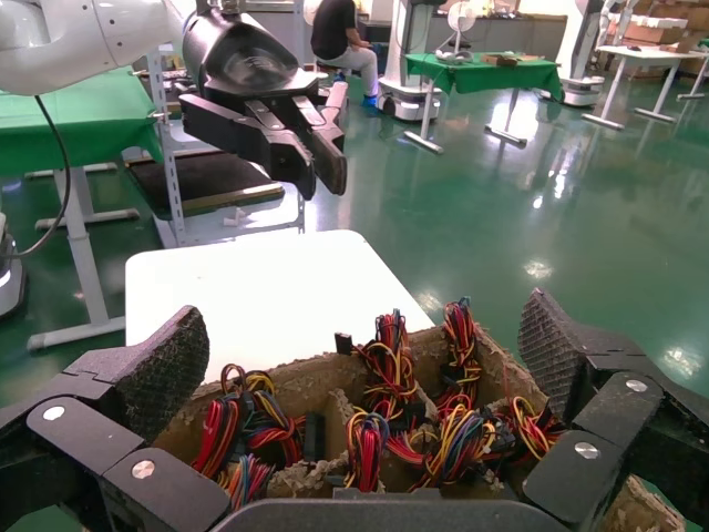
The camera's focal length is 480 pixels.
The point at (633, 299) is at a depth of 83.9 in.
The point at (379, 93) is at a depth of 160.1 in.
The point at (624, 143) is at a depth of 149.9 in.
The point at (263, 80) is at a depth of 12.9 in.
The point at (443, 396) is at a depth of 20.2 in.
